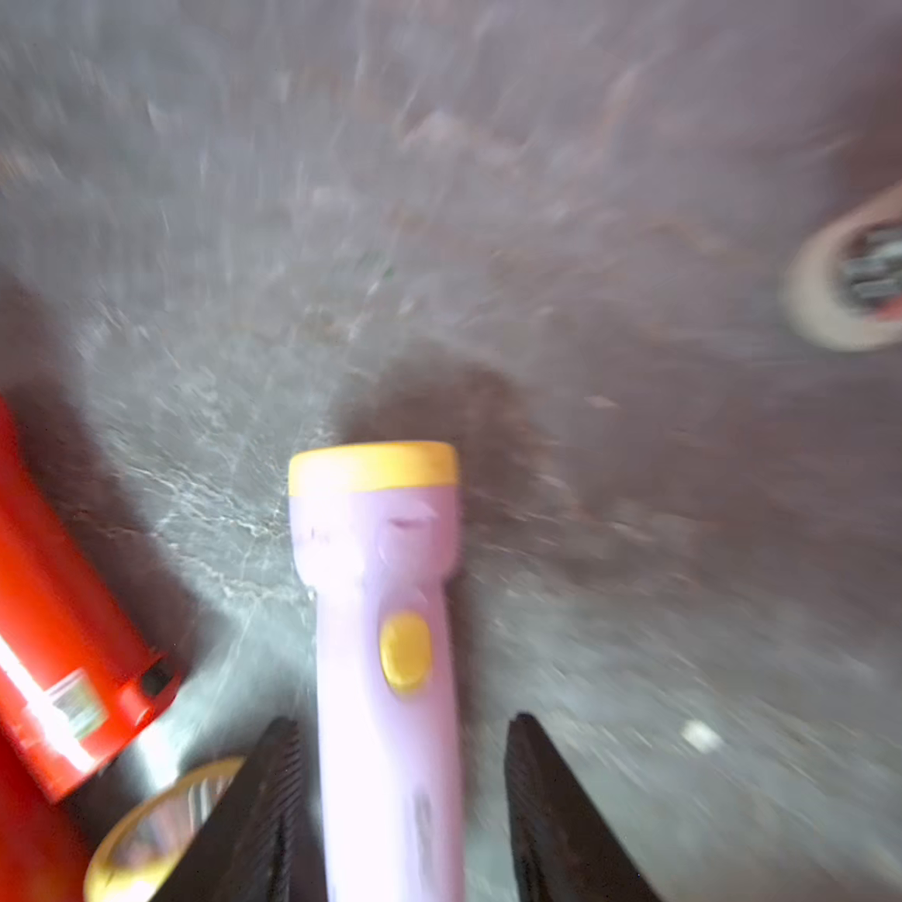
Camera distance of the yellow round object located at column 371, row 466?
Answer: about 5.0 in
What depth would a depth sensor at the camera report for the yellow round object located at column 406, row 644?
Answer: about 5.0 in
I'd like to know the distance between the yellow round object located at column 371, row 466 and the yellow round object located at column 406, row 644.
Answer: about 1.6 in
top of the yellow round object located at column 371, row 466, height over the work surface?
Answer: about 1.7 in
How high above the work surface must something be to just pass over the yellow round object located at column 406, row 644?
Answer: about 1.6 in
